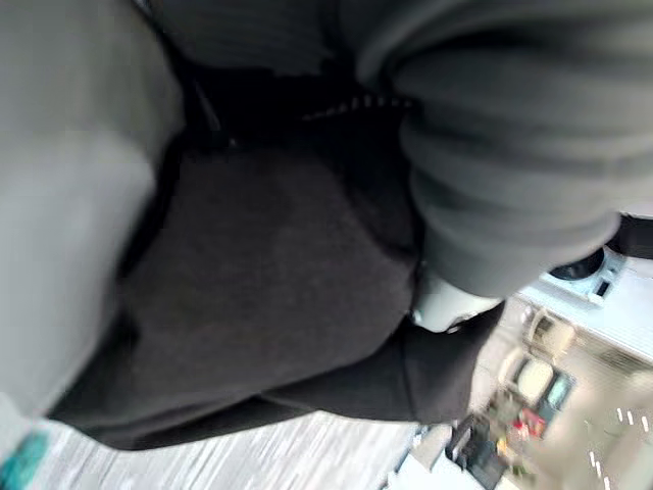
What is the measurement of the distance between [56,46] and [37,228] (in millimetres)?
51

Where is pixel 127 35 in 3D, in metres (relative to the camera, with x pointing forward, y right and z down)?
(0.100, -0.067, -0.071)

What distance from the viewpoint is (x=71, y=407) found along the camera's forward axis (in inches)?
4.22

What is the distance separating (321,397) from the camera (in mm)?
102

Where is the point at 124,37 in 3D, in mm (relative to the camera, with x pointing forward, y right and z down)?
(99, -68, -70)

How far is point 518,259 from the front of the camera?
0.07 m

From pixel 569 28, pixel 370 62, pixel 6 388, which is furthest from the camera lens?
pixel 6 388

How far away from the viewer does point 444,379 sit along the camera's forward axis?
101mm

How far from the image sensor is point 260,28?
0.10 m

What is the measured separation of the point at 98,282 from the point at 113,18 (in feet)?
0.27

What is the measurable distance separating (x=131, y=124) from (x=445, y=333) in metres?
0.13

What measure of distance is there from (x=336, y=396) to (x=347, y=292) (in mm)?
39

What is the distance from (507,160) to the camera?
0.199 feet

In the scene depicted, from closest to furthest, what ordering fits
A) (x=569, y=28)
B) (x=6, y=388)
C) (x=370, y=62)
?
(x=569, y=28) → (x=370, y=62) → (x=6, y=388)

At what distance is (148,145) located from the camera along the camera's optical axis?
4.28 inches

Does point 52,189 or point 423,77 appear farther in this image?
point 52,189

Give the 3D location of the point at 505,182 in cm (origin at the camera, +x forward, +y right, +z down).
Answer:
(6.3, 3.4, -1.5)

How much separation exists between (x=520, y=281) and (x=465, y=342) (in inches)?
1.25

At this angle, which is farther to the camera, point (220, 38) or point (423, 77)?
point (220, 38)

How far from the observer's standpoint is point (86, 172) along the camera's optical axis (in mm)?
95

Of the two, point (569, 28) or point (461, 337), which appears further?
point (461, 337)

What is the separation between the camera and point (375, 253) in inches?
3.49

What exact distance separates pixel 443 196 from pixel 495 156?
1.5 centimetres
